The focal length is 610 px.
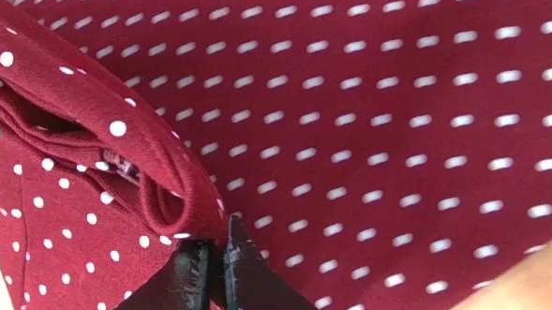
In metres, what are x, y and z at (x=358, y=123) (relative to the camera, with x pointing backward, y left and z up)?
(-0.205, -0.027, 0.011)

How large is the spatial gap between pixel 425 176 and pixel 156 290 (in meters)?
0.12

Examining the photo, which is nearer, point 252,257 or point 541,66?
point 252,257

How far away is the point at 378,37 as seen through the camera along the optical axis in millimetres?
203

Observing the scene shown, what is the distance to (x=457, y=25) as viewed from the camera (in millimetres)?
191

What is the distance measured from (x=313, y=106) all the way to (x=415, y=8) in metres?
0.05

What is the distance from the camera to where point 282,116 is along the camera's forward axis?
0.702ft

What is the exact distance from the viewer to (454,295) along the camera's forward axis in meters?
0.19

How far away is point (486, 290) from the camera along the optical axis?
19.4 cm

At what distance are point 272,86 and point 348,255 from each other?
0.210 ft

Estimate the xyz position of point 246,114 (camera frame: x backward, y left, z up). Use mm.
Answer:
(-219, 11, 15)

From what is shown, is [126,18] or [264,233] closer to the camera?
[264,233]

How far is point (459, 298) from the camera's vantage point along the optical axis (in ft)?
0.64

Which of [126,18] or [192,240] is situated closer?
[192,240]

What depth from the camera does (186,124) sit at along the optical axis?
0.23 metres

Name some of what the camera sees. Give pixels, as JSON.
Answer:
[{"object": "bunched hem", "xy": [55, 126]}]

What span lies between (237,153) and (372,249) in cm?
5.8

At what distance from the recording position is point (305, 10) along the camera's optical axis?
0.699 feet
